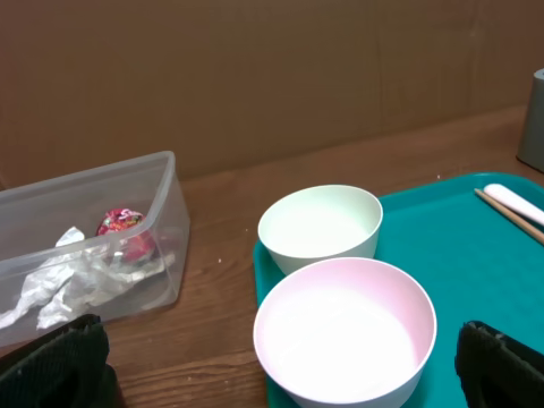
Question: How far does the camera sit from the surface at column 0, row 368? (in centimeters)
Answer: Roughly 6.5 cm.

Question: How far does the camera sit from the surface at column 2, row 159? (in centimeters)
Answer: Roughly 61.6 cm.

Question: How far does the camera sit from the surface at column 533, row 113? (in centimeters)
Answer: Roughly 41.3 cm.

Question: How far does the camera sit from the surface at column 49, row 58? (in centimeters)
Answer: Roughly 54.0 cm.

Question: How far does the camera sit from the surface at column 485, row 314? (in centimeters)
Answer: Roughly 27.3 cm.

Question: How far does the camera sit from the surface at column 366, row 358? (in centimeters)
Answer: Roughly 25.4 cm.

